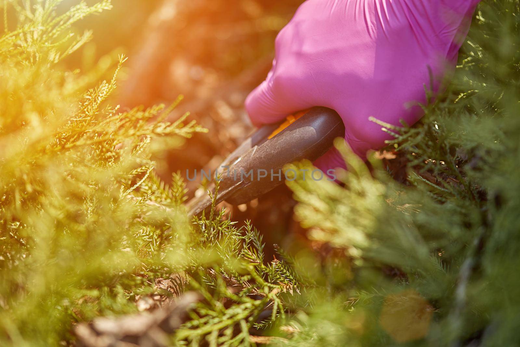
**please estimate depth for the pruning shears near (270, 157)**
The pruning shears near (270, 157) has a depth from the camera of 20.9 centimetres.

